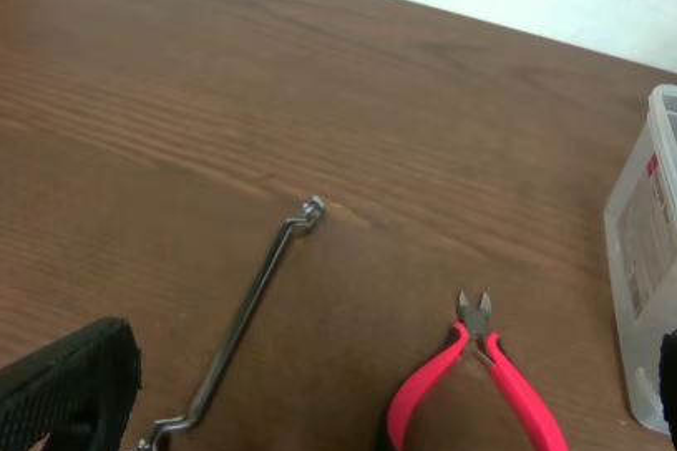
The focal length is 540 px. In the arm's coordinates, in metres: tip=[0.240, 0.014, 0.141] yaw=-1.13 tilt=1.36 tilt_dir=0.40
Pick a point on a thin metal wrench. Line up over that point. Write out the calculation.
Thin metal wrench: pixel (163, 426)
Spot straight below the gripper: below the image
Offset right in the image ≈ -0.069 m
Offset up in the image ≈ 0.051 m
Image right, in the arm's axes = (cos(yaw), sin(yaw)) = (cos(-1.13), sin(-1.13)) = (0.427, -0.904)
Image up, in the arm's axes = (-sin(yaw), cos(yaw)) = (0.904, 0.427)
Move = offset right · image right + offset up · image up = -0.069 · (0.427, -0.904) + 0.051 · (0.904, 0.427) = (0.017, 0.084) m
Target = tip + move = (0.240, 0.014) + (0.017, 0.084) = (0.257, 0.098) m
Length of the move = √(0.017² + 0.084²) = 0.086 m
Lined up before moving (within 0.02 m)? 0.086 ≥ 0.02, so no
